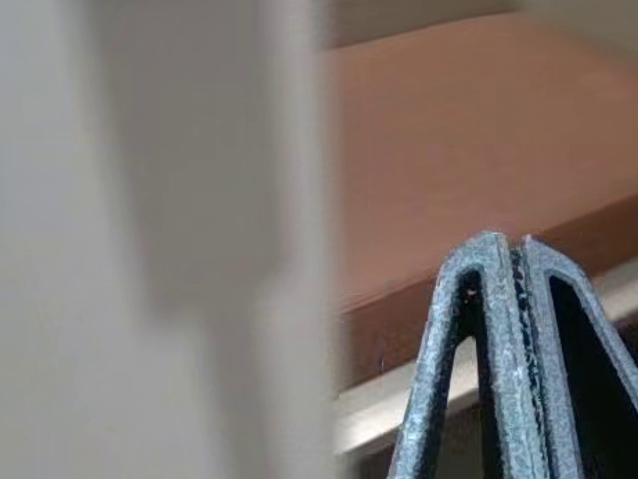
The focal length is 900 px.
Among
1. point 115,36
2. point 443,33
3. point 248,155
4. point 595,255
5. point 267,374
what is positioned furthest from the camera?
point 443,33

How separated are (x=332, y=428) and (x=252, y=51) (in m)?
0.232

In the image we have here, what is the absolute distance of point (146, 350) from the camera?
43.2 centimetres

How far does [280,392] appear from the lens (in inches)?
19.33

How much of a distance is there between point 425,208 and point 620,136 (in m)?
0.259

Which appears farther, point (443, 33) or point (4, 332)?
point (443, 33)

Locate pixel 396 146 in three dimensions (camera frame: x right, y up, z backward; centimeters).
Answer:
(7.7, 8.9, -87.8)

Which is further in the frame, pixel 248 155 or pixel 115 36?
pixel 248 155

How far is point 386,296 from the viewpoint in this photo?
27.87 inches

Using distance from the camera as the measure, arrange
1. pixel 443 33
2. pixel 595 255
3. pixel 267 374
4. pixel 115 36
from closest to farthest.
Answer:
pixel 115 36 < pixel 267 374 < pixel 595 255 < pixel 443 33

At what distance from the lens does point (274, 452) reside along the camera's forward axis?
0.508 metres

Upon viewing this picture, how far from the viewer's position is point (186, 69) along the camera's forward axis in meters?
0.382

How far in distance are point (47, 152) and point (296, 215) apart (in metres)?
0.124

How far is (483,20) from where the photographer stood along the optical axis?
3.858 ft

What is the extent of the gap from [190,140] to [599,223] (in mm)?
526

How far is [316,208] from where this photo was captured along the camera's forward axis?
45.0cm

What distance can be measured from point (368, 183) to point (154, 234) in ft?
1.419

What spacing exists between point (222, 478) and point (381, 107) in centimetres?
53.9

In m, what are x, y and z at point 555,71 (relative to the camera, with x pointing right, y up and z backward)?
(0.278, 0.196, -1.045)

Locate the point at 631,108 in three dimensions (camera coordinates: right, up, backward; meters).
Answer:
(0.342, 0.143, -0.963)

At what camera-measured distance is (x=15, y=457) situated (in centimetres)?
42.0

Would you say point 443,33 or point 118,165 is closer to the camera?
point 118,165

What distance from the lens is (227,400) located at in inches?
18.68
